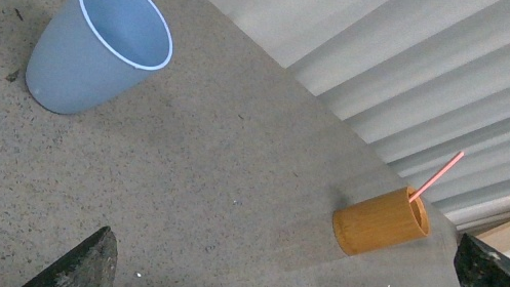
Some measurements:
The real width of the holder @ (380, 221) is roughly 7.4 cm.
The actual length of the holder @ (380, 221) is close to 14.4 cm.
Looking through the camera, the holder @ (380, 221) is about 60.7 cm away.
